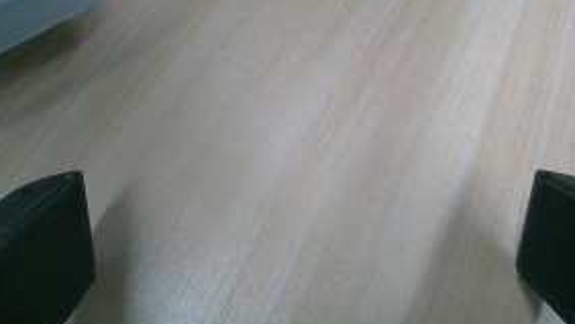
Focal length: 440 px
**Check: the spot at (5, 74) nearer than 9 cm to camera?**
No.

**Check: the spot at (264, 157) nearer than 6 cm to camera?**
No.

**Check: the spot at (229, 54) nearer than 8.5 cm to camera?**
No.

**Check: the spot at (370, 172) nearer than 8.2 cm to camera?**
No.

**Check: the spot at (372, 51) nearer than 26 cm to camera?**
Yes.

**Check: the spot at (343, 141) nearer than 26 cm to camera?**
Yes.

